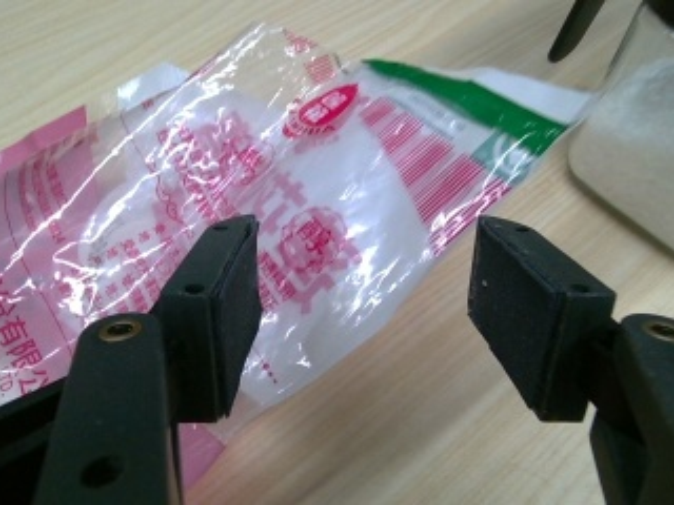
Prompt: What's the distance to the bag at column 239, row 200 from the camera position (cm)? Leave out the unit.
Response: 14.8

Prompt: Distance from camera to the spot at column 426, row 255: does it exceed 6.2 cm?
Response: Yep.

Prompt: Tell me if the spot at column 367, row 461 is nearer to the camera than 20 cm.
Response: Yep.

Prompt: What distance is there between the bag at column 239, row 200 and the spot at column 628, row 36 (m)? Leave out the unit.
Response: 0.131

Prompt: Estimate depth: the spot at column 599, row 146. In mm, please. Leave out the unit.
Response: 159

